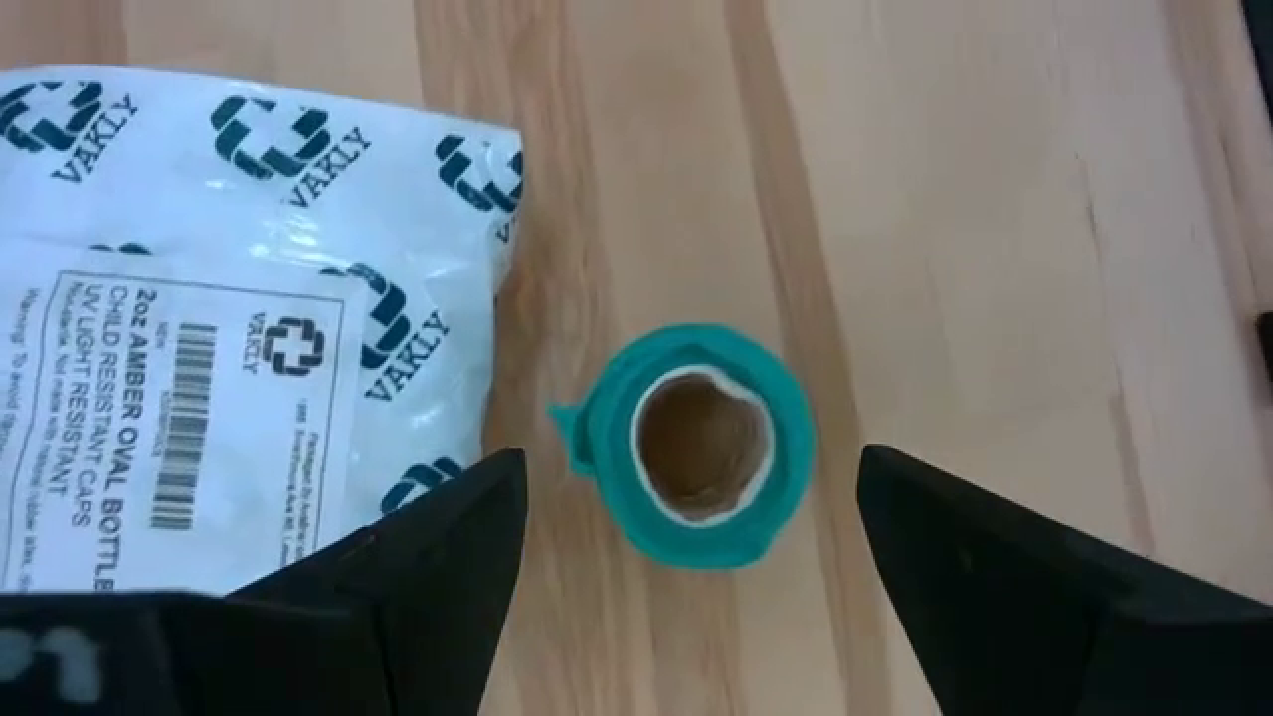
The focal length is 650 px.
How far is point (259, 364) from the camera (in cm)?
13.4
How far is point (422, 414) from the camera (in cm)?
14.1
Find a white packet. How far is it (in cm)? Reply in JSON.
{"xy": [166, 162], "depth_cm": 13.6}
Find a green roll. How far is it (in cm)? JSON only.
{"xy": [701, 355], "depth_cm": 12.7}
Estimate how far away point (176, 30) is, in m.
0.190
